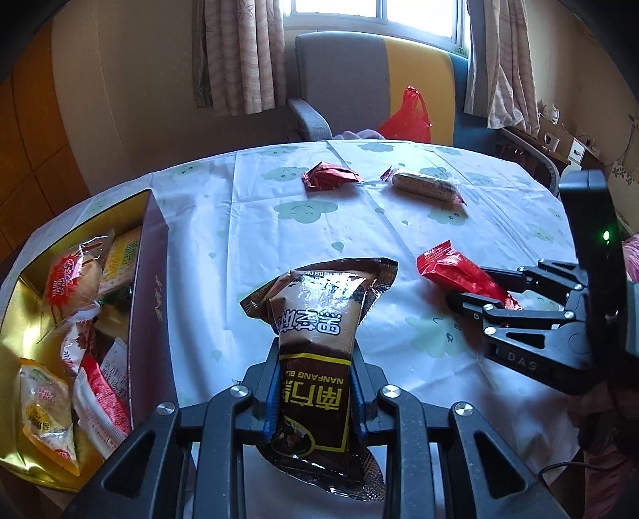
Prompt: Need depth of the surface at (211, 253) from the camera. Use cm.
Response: about 21.6 cm

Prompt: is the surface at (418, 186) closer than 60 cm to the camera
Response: yes

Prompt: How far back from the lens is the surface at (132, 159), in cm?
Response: about 103.5 cm

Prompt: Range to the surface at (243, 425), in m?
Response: about 0.064 m

